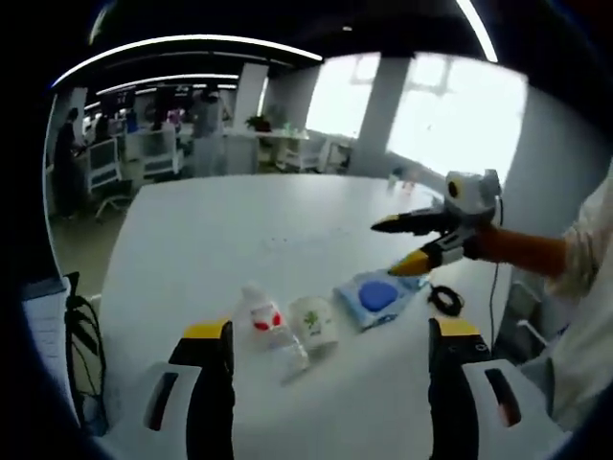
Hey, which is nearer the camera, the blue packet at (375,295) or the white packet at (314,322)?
the white packet
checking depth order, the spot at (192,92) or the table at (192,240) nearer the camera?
the table at (192,240)
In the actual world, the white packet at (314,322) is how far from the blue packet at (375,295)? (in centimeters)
about 19.3 centimetres
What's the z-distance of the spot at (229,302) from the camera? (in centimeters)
about 34.1 centimetres
